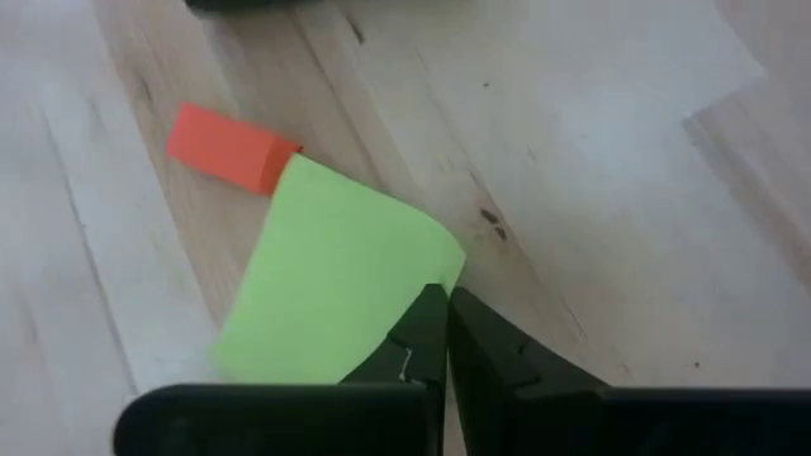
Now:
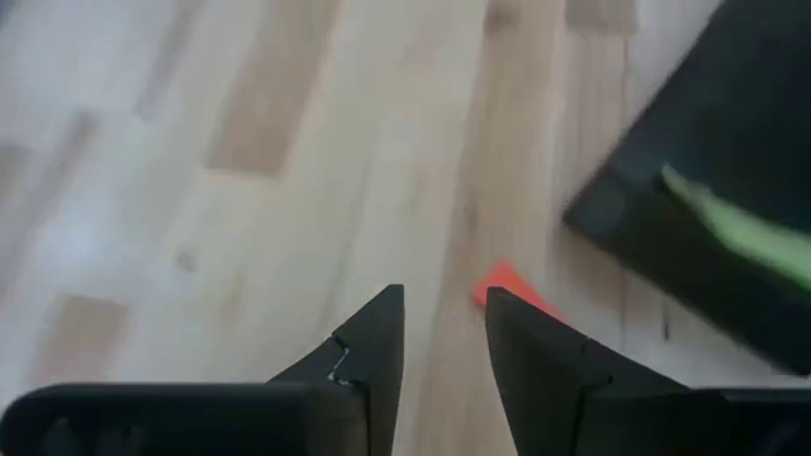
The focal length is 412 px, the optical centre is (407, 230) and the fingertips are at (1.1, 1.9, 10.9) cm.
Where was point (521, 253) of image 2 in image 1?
[199, 77]
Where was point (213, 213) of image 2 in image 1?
out of view
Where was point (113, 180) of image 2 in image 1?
out of view
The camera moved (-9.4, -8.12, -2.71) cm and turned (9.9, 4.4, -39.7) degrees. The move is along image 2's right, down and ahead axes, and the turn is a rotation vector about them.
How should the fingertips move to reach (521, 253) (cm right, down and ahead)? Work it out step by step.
In image 1: (199, 77)
Lens distortion: small
Without the rotation = (199, 77) rotated by (-9.9, -4.4, 39.7) degrees = (296, 44)
Parallax in x = 296 − 521 = -225 px
Pixels from centre = 296 − 407 = -111 px
Depth = (focal length × move right − pixels from centre × move ahead) / parallax = (412 × (-9.4) − (-111) × (-2.71)) / (-225) = (-3872.8 − 300.81) / (-225) = -4173.61 / (-225) = 18.5 cm
Right of the camera = (x − centre x) × depth / focal length = (521 − 407) × 18.5 / 412 = 5.1 cm
Down from the camera = (y − centre y) × depth / focal length = (253 − 230) × 18.5 / 412 = 1.0 cm
From the fingertips = (right, down, depth) − fingertips = (5.1, 1.0, 18.5) − (1.1, 1.9, 10.9) = (4.0, -0.9, 7.6) cm
Between the fingers? no
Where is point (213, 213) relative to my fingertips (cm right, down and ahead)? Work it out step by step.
In image 1: out of view, so can't triangulate
Depth ≈ 20.5 cm
Right of the camera = (x − centre x) × depth / focal length = (213 − 407) × 20.5 / 412 = -9.7 cm
Down from the camera = (y − centre y) × depth / focal length = (213 − 230) × 20.5 / 412 = -0.8 cm
From the fingertips = (right, down, depth) − fingertips = (-9.7, -0.8, 20.5) − (1.1, 1.9, 10.9) = (-10.8, -2.7, 9.6) cm
Between the fingers? no
